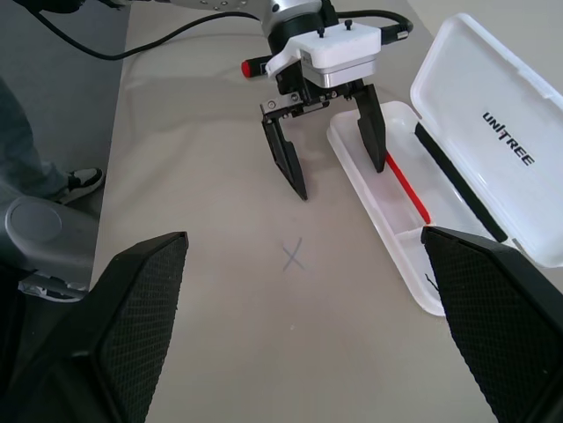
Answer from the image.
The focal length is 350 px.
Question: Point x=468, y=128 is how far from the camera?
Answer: Roughly 27.5 cm

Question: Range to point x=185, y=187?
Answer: Roughly 30.3 cm

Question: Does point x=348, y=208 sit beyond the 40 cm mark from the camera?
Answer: No

